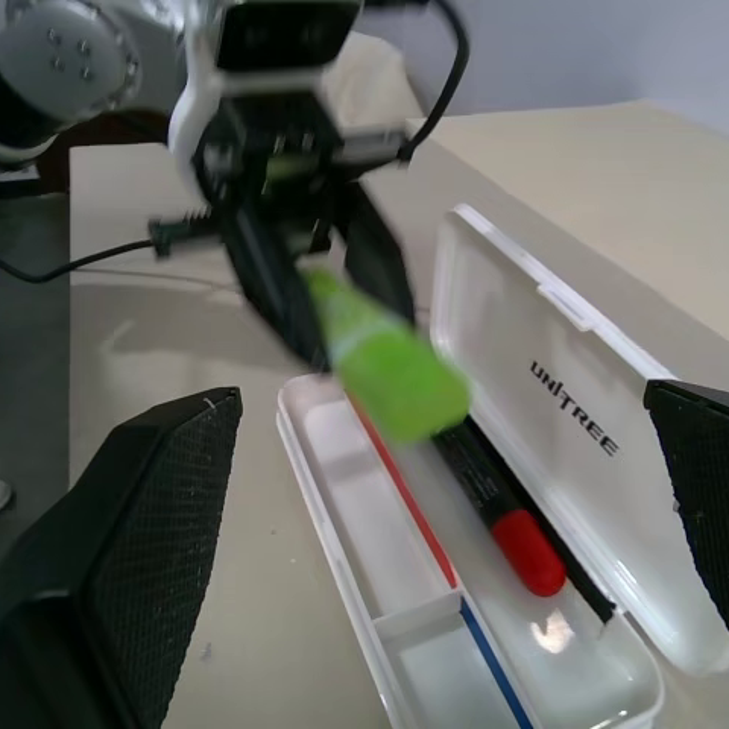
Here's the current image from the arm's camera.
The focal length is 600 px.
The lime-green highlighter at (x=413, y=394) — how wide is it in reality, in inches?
Around 1.1 inches across.
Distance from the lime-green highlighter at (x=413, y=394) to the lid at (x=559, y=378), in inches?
Around 3.5 inches.
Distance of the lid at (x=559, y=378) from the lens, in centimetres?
23.4 centimetres.
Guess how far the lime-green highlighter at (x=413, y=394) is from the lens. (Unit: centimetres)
That's 16.7 centimetres.
